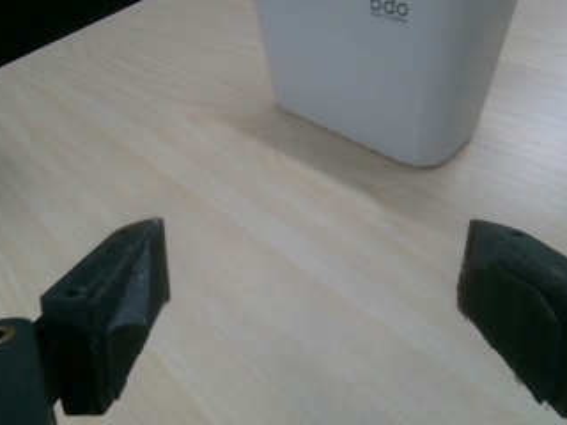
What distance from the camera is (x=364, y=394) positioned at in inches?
6.34

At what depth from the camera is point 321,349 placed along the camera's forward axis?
0.575ft

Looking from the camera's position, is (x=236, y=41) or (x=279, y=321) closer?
(x=279, y=321)

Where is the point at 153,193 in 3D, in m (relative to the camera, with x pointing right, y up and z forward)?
(-0.087, 0.013, 0.256)

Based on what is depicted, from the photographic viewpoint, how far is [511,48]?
310 mm

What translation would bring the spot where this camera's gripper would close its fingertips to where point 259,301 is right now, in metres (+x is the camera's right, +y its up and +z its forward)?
(-0.019, -0.039, 0.082)

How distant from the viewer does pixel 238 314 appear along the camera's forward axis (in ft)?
0.63

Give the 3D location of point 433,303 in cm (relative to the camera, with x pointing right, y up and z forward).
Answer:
(7.0, -4.3, 18.2)

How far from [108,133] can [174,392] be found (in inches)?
8.68

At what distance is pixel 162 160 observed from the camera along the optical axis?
0.911 feet

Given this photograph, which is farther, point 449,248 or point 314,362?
point 449,248

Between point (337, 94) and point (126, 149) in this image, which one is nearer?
point (337, 94)

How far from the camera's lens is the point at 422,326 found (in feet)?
0.58

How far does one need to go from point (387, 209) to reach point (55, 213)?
21.7cm

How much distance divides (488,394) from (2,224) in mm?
301

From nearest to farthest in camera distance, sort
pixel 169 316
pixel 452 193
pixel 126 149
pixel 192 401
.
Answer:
pixel 192 401 → pixel 169 316 → pixel 452 193 → pixel 126 149

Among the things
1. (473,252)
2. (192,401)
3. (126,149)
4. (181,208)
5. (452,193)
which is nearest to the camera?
(473,252)

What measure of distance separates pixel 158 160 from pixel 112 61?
0.19 metres

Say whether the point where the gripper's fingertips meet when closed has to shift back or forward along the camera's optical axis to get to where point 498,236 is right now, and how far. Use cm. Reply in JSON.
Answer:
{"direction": "back", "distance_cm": 2.8}

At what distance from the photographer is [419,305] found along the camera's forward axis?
0.18 meters

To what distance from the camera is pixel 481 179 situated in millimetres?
226

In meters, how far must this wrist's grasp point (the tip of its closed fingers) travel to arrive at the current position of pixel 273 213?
0.12

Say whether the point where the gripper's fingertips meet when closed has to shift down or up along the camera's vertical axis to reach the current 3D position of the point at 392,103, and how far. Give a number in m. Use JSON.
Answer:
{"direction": "up", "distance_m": 0.065}

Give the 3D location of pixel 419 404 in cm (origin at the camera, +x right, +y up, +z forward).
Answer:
(5.5, -7.8, 15.6)

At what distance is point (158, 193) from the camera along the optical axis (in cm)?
25.6

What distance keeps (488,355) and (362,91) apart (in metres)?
0.15

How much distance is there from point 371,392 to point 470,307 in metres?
0.09
